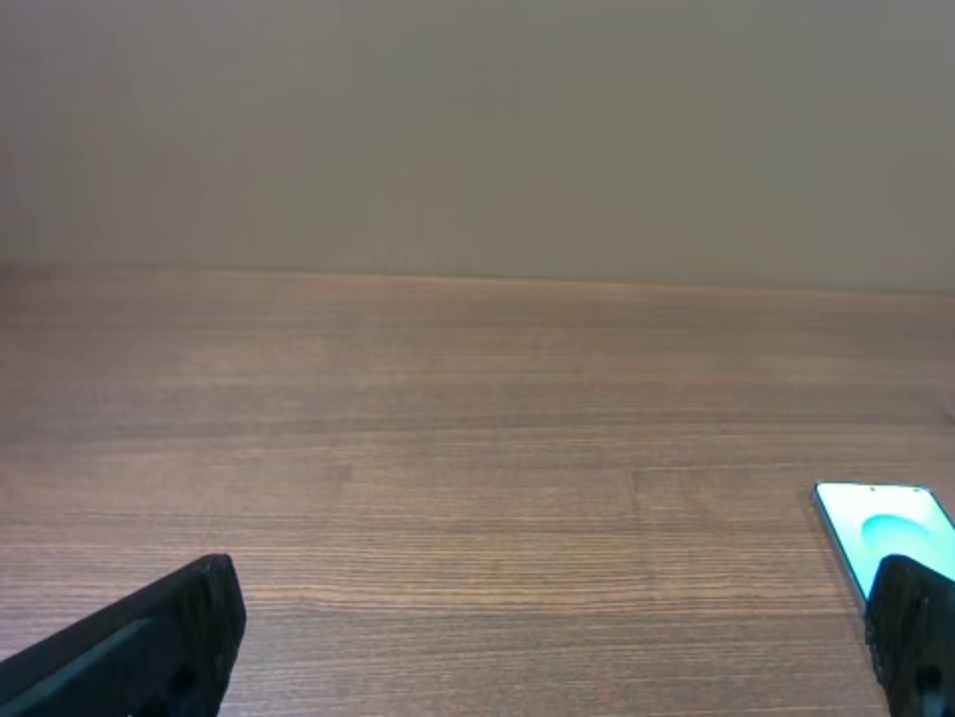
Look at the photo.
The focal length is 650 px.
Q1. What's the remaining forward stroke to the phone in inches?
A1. Roughly 8.3 inches

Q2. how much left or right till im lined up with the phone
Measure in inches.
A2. 7.0 inches right

